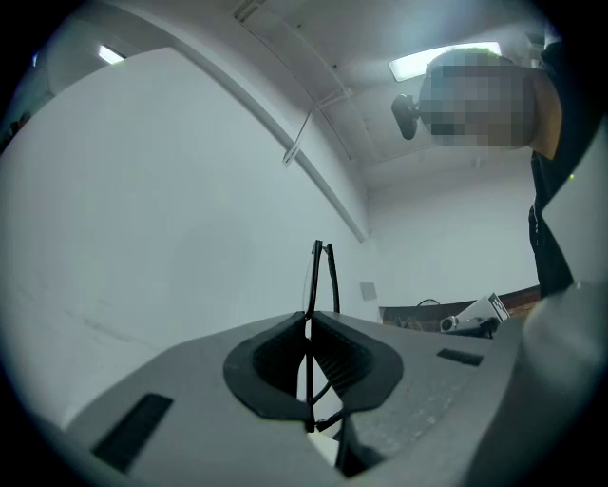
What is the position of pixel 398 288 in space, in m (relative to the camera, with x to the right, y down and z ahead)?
(0.931, 0.468, 1.248)

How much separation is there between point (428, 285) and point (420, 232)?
0.598 meters

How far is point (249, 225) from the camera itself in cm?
53.7

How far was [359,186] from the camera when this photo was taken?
1.769 metres

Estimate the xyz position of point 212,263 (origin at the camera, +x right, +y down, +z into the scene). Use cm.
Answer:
(-29.4, 7.0, 40.6)

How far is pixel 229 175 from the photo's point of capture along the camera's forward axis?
0.489 meters

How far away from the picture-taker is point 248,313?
0.468m

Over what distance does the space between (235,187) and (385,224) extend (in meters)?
1.746

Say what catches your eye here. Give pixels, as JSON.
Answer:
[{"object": "black rims", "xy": [315, 275]}]

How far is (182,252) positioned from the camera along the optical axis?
340 millimetres

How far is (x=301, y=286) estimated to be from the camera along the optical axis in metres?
0.714

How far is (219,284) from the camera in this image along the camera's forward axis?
412mm

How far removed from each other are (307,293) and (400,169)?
6.717 feet

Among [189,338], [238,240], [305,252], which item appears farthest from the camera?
[305,252]

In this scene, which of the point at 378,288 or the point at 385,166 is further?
the point at 385,166

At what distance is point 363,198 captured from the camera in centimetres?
181.6

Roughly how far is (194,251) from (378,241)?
1.760 m

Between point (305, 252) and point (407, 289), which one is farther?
point (407, 289)
